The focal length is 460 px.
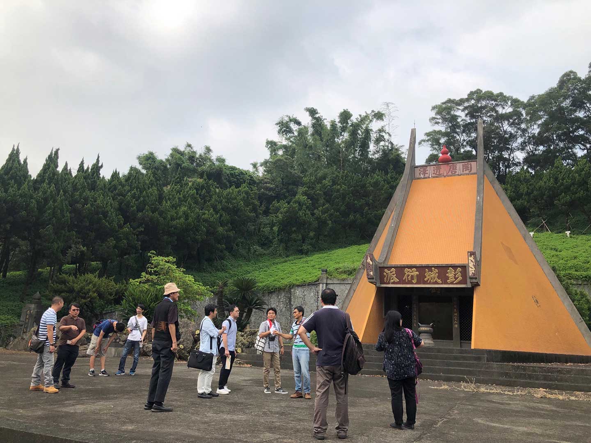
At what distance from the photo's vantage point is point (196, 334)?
22.4 feet

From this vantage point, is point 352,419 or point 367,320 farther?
point 367,320

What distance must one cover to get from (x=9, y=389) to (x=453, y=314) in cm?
1247

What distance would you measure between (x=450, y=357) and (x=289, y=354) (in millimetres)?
4424

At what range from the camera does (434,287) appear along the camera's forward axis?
13883 mm

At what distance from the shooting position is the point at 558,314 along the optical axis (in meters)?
13.6

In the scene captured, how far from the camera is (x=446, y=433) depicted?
469cm

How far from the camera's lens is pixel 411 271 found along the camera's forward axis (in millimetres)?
13852

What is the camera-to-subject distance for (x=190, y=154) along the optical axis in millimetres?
49219

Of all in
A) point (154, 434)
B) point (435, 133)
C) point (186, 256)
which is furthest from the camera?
point (435, 133)

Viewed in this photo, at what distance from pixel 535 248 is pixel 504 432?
39.2 feet

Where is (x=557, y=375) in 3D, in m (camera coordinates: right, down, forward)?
(5.59, 3.29, 9.80)

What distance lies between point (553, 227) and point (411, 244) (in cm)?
2434

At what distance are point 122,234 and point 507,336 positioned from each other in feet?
73.9

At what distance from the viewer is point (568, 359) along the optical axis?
12406mm

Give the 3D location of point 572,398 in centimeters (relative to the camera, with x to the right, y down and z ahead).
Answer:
(490, 312, 810)

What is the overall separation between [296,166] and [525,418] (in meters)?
45.2

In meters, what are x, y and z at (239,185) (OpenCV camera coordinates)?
(-5.70, -3.62, 46.25)

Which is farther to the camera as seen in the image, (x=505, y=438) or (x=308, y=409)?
(x=308, y=409)

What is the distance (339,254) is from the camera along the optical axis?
32.7 m

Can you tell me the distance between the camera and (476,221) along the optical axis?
48.0 feet

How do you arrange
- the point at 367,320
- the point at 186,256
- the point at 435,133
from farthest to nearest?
1. the point at 435,133
2. the point at 186,256
3. the point at 367,320
